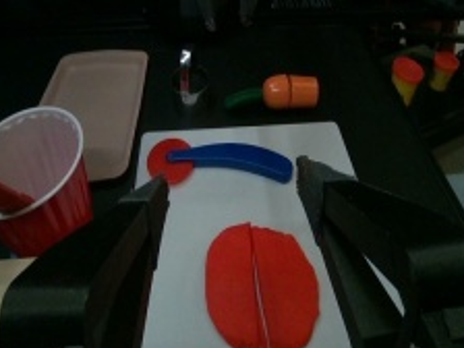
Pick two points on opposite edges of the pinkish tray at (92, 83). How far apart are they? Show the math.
Real size ≈ 14.7 cm
Edges: (42, 101), (138, 120)
Size in the image = √((138 − 42)² + (120 − 101)²) = 98 px
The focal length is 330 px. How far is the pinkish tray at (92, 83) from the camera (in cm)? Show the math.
Distance from the camera = focal length × real size / size in the image = 330 × 14.7 / 98 = 49.5 cm
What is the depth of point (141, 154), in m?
0.426
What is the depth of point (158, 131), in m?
0.454
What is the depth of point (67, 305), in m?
0.070
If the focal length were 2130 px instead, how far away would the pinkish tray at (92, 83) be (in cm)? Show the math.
Distance from the camera = focal length × real size / size in the image = 2130 × 14.7 / 98 = 319.5 cm
